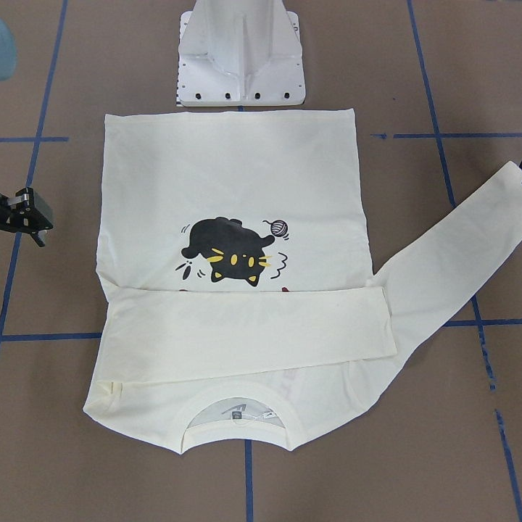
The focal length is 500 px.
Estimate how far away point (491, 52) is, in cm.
113.1
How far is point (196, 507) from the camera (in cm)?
72.2
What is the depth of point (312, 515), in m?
0.724
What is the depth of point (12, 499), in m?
0.715
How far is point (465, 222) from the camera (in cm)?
93.5
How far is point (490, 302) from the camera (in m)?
0.879
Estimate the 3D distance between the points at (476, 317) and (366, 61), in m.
0.611
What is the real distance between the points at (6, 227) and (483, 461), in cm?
74.2
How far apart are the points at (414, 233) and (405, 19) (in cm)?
56.6
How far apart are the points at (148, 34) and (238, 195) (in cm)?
47.8
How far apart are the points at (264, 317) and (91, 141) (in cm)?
49.3
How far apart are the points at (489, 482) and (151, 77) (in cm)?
98.2
